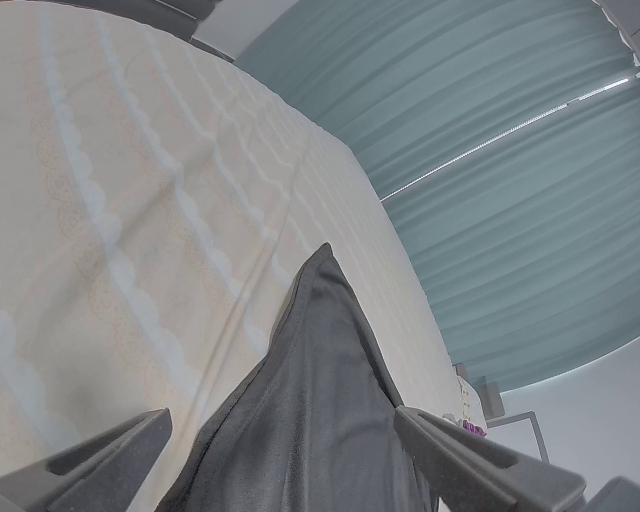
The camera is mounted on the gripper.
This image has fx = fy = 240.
Between the spot at (424, 185) and the spot at (187, 269), which is further from where the shot was taken?
1. the spot at (187, 269)
2. the spot at (424, 185)
2.
Depth estimate for the spot at (166, 240), please.
1. 4 inches
2. 6 inches
3. 10 inches
2.
Farther one, the spot at (151, 255) or the spot at (178, 233)?
1. the spot at (151, 255)
2. the spot at (178, 233)
2.
